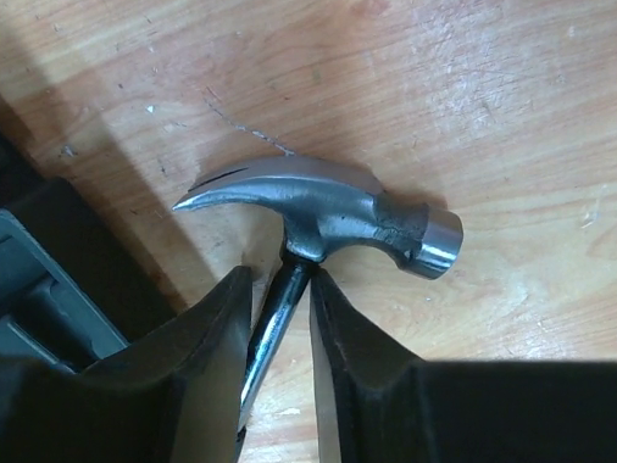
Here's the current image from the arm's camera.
**Question:** Would you say the point at column 240, row 32 lies more than 0.3 m from where the camera is?
**Answer:** nope

**Question:** What's the depth to the point at column 555, row 148?
**Answer:** 0.127 m

**Question:** Which is nearest the camera out of the point at column 121, row 269 and the point at column 427, row 407?
**Answer:** the point at column 427, row 407

